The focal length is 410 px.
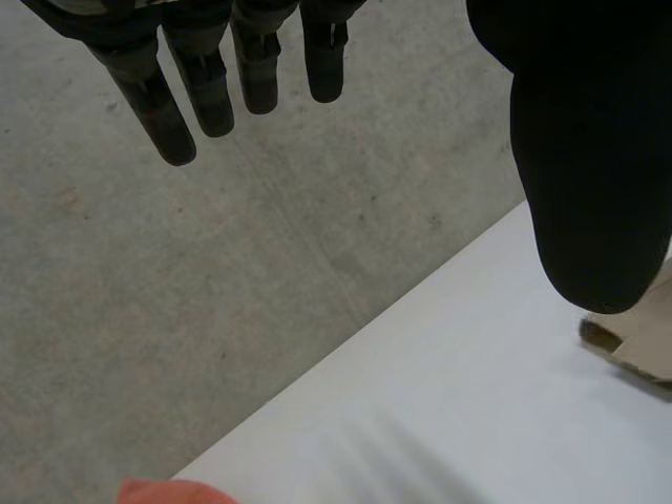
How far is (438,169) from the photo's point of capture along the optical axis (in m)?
0.74

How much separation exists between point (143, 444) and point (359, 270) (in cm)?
41.6

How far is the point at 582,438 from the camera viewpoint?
262 mm

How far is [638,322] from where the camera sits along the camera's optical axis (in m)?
0.30

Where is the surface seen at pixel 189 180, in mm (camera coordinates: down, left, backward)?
(-113, 221, -615)

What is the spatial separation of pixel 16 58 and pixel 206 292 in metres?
0.40

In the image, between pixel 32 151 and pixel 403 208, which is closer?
pixel 32 151

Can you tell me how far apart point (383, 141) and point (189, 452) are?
58.3 cm

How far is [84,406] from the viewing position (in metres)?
0.57

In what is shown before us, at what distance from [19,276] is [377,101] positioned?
59.8cm

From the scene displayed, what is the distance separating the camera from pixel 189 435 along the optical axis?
610 mm

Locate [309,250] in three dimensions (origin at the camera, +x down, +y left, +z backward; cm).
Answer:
(-0.8, 4.5, -66.9)

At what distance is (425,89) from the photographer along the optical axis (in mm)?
734

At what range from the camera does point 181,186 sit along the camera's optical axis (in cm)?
61.1

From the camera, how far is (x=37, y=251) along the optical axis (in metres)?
0.56

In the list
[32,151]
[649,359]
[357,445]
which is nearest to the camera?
[649,359]

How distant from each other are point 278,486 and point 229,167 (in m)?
0.44

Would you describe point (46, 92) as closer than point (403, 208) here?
Yes

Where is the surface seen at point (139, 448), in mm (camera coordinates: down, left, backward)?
(279, 285, -589)

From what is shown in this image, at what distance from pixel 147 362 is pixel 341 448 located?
1.108ft

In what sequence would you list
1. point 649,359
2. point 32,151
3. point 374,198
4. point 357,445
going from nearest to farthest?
point 649,359, point 357,445, point 32,151, point 374,198

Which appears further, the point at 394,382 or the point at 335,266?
the point at 335,266

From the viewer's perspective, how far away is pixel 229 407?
0.63 meters
